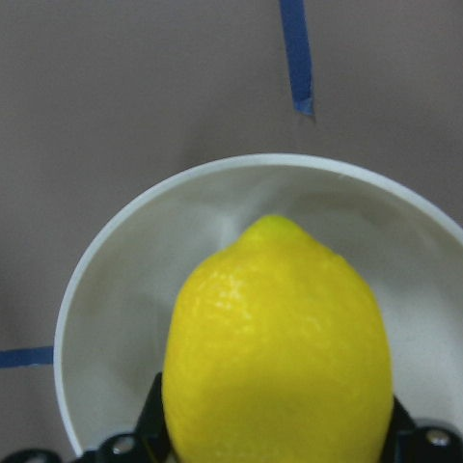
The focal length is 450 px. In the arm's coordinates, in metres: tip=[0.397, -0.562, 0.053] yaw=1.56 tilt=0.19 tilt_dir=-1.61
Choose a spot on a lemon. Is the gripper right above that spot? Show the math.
Lemon: pixel (276, 376)
Where the gripper would land: (278, 340)
Gap right in the image ~ 0.008 m
Gap up in the image ~ 0.024 m, ignoring height (the point only appears below the landing spot because of the viewpoint)
Image right, in the arm's axes = (cos(yaw), sin(yaw)) = (cos(1.56), sin(1.56)) = (0.011, 1.000)
Image up, in the arm's axes = (-sin(yaw), cos(yaw)) = (-1.000, 0.011)
Move = gap right * image right + gap up * image up = 0.008 * (0.011, 1.000) + 0.024 * (-1.000, 0.011) = (-0.024, 0.008) m
New position = tip + move = (0.397, -0.562) + (-0.024, 0.008) = (0.373, -0.554) m
Length of the move = sqrt((-0.024)**2 + 0.008**2) = 0.025 m
Lined up (within 0.02 m)? 0.025 >= 0.02, so no
